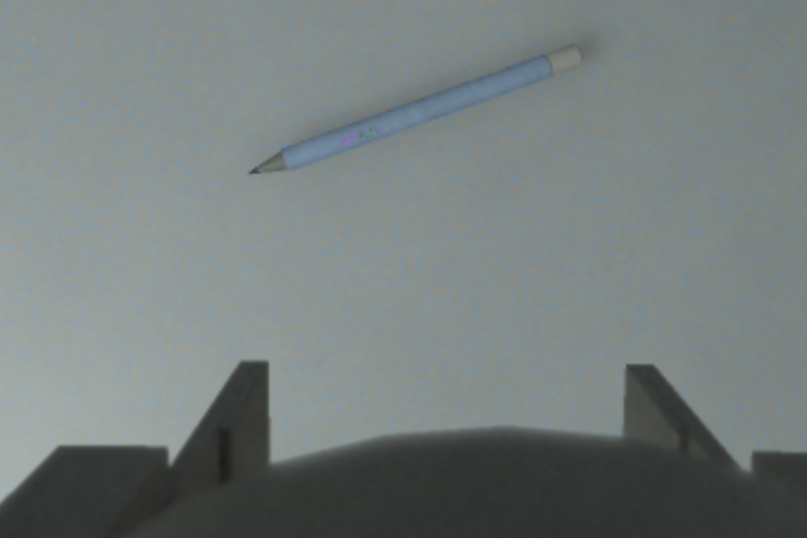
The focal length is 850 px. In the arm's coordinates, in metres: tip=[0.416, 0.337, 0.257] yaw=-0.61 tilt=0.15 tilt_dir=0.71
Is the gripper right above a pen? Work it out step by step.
Pen: pixel (422, 110)
Going straight down, the gripper lands at: (415, 307)
Offset right in the image: about 0.002 m
Offset up in the image: about 0.077 m
Image right, in the arm's axes = (cos(yaw), sin(yaw)) = (cos(-0.61), sin(-0.61)) = (0.820, -0.573)
Image up, in the arm's axes = (-sin(yaw), cos(yaw)) = (0.573, 0.820)
Move = offset right * image right + offset up * image up = 0.002 * (0.820, -0.573) + 0.077 * (0.573, 0.820) = (0.046, 0.062) m
New position = tip + move = (0.416, 0.337) + (0.046, 0.062) = (0.462, 0.399) m
Distance to move = sqrt(0.046^2 + 0.062^2) = 0.077 m
Lined up (within 0.02 m)? 0.077 >= 0.02, so no
